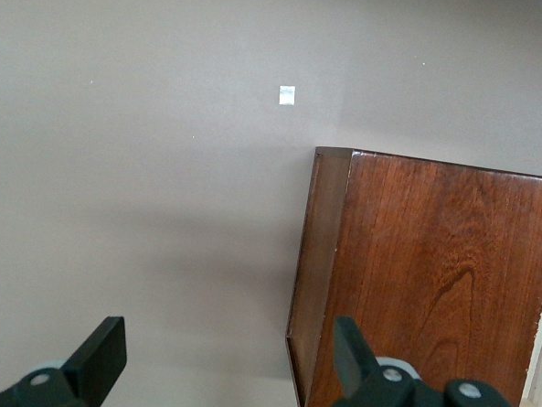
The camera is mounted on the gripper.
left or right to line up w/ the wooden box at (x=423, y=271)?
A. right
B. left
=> A
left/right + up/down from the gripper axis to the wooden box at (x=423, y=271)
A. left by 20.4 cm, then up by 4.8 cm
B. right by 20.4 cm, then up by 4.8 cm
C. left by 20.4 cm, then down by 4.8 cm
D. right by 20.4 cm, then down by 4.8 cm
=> D
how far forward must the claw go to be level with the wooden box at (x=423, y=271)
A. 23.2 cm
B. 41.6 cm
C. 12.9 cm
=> A
